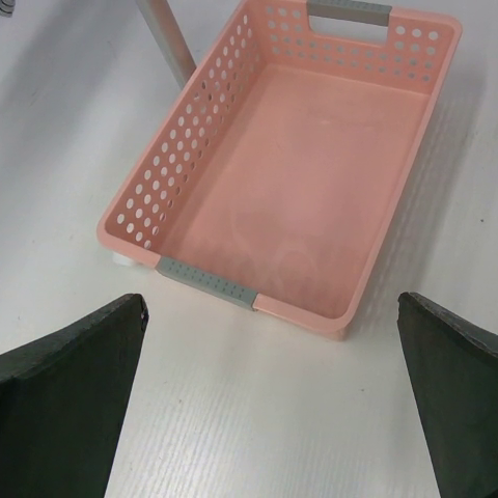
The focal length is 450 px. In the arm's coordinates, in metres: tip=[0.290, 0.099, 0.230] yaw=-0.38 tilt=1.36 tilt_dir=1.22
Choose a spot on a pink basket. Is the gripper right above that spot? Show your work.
Pink basket: at (255, 201)
Where the gripper would land: (320, 400)
Offset right in the picture: about -0.053 m
Offset up in the picture: about 0.183 m
Picture right, in the arm's axes = (cos(yaw), sin(yaw)) = (cos(-0.38), sin(-0.38)) = (0.929, -0.371)
Picture up, in the arm's axes = (-sin(yaw), cos(yaw)) = (0.371, 0.929)
Move = offset right * picture right + offset up * picture up = -0.053 * (0.929, -0.371) + 0.183 * (0.371, 0.929) = (0.019, 0.190) m
New position = tip + move = (0.290, 0.099) + (0.019, 0.190) = (0.309, 0.289) m
Length of the move = sqrt(0.019^2 + 0.190^2) = 0.191 m
Lined up (within 0.02 m)? 0.191 >= 0.02, so no
